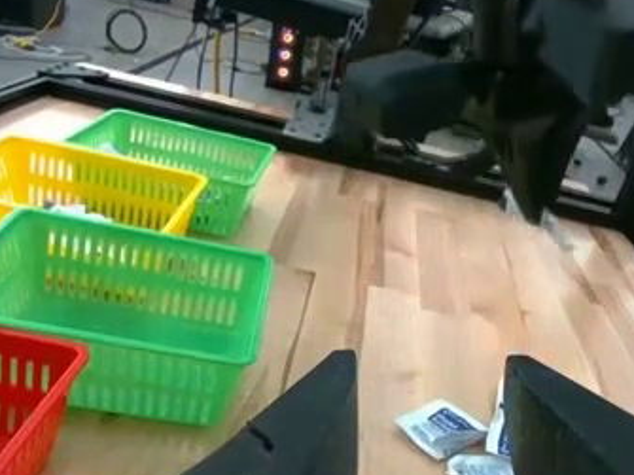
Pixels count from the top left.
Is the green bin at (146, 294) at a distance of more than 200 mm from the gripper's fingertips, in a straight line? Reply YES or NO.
YES.

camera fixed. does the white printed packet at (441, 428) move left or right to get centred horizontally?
Left.

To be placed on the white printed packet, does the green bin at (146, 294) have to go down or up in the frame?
Down.

